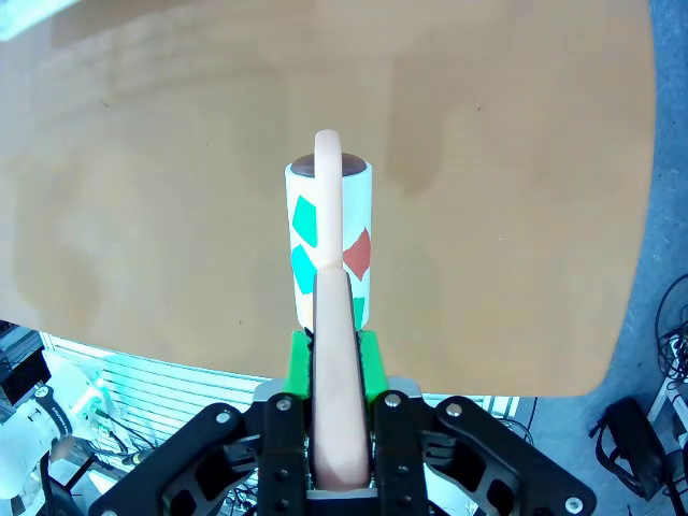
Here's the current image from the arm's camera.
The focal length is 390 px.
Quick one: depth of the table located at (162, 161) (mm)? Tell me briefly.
The depth at the table located at (162, 161) is 410 mm.
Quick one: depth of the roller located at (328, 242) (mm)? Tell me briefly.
The depth at the roller located at (328, 242) is 171 mm.
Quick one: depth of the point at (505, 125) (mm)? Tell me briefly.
The depth at the point at (505, 125) is 329 mm.
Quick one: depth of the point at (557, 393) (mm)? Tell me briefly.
The depth at the point at (557, 393) is 441 mm.
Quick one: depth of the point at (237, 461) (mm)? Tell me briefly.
The depth at the point at (237, 461) is 102 mm.
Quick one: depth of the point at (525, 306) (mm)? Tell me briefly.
The depth at the point at (525, 306) is 398 mm.
